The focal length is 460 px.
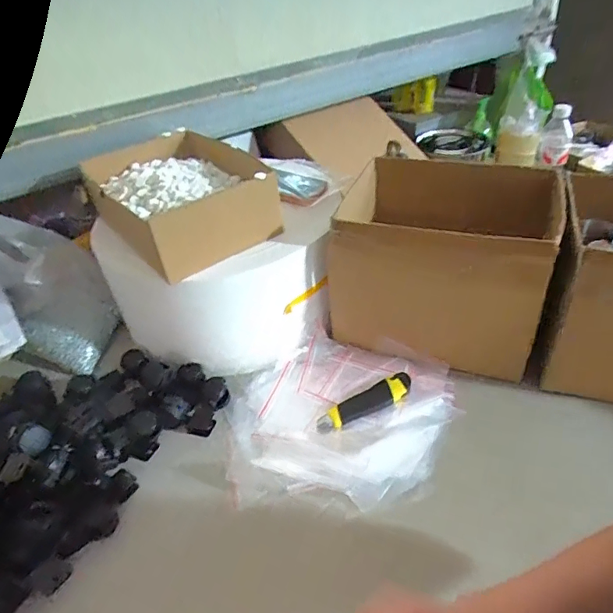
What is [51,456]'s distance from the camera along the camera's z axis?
1.903ft

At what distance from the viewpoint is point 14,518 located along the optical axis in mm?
527

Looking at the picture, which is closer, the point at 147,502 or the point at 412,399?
the point at 147,502

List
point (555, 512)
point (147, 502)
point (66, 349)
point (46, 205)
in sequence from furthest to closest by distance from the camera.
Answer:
point (46, 205), point (66, 349), point (147, 502), point (555, 512)

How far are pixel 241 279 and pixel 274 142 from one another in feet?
1.70

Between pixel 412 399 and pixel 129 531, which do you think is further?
pixel 412 399

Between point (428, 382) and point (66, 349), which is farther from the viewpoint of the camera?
point (66, 349)

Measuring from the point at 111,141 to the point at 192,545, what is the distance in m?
0.76

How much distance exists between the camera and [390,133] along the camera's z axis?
43.15 inches

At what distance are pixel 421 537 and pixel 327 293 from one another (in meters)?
0.38

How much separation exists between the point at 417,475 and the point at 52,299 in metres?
0.65

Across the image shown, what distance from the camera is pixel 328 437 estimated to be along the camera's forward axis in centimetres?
64.8

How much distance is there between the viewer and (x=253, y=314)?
0.74 metres

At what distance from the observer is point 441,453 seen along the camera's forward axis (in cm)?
61.6

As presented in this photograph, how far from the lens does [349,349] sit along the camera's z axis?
2.560 ft

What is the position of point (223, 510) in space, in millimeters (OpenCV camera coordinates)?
(-114, 280, 629)

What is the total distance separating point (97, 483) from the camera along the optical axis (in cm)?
60.0

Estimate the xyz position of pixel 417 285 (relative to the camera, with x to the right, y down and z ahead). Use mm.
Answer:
(165, -32, 678)

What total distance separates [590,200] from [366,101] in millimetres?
527

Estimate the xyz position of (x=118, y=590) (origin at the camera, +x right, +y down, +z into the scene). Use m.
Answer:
(-0.225, 0.342, 0.550)

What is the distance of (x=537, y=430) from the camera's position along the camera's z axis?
0.63 metres

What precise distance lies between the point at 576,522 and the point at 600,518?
1.12 inches

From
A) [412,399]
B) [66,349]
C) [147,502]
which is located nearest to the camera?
[147,502]
